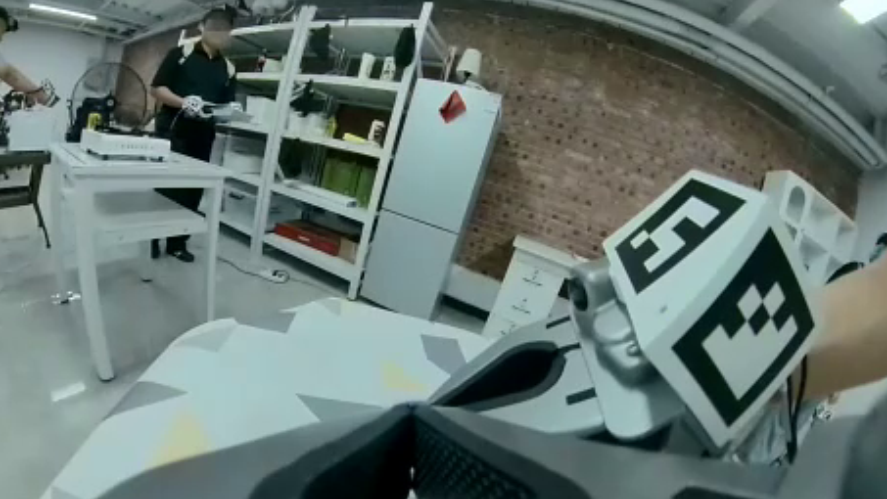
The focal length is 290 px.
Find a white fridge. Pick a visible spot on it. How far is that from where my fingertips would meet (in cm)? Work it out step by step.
Where the fingertips would meet: at (424, 394), depth ≈ 11.0 cm
White fridge: at (445, 145), depth ≈ 165.5 cm
Ahead = object depth - fingertip depth = 165.5 - 11.0 = 154.5 cm
Right of the fingertips ≈ 23.1 cm
Down from the fingertips ≈ -72.1 cm
Straight-line distance = sqrt(ahead^2 + right^2 + down^2) = sqrt(154.5^2 + 23.1^2 + (-72.1)^2) = 172.1 cm
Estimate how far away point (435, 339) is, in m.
0.420
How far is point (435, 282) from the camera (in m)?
1.843
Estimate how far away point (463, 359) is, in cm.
39.2
